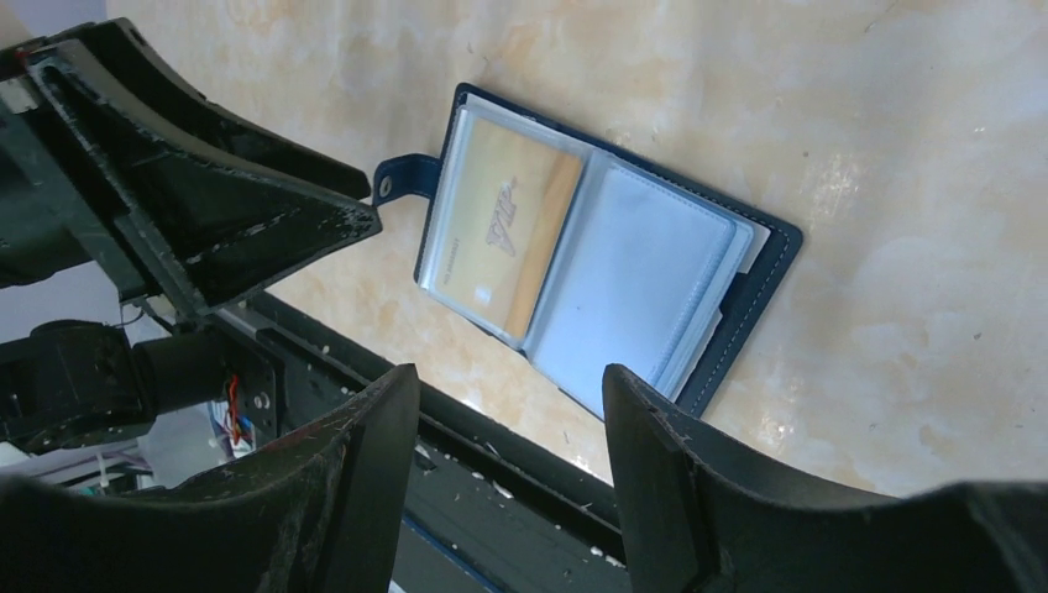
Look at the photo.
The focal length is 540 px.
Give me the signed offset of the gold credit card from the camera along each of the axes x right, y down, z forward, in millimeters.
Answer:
-3, -52, 224
